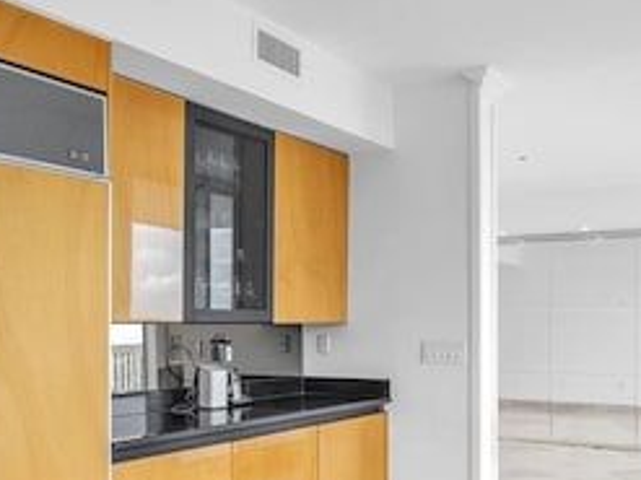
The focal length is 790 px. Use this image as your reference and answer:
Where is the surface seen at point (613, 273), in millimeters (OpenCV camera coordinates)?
(3152, 355, 8097)

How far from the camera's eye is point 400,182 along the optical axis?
449 centimetres

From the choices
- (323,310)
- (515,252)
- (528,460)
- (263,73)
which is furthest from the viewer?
(515,252)

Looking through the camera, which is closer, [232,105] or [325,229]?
[232,105]

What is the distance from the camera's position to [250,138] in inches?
161

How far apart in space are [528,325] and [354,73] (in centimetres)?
532

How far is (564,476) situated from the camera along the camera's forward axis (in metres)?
6.45

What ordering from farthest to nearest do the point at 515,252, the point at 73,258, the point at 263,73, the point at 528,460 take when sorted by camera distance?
the point at 515,252 > the point at 528,460 > the point at 263,73 > the point at 73,258

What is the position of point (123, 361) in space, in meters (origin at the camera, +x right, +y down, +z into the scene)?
(-0.88, 0.58, 3.83)

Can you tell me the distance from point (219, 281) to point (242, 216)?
0.37 metres

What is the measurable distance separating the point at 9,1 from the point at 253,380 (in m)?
2.56

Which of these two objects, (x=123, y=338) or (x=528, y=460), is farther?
(x=528, y=460)

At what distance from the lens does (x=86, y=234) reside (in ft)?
9.37

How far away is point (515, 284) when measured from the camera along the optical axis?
8.88 metres

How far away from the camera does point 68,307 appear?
2.78 meters

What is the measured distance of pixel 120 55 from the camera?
10.4 feet

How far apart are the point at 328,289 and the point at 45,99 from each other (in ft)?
6.71

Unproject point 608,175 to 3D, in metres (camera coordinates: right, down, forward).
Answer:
(2.72, -0.61, 7.19)

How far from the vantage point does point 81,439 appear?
276 cm

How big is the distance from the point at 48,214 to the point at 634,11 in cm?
246

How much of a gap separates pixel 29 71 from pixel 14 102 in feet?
0.41

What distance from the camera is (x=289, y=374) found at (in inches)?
186

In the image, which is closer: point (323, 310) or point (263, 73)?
point (263, 73)
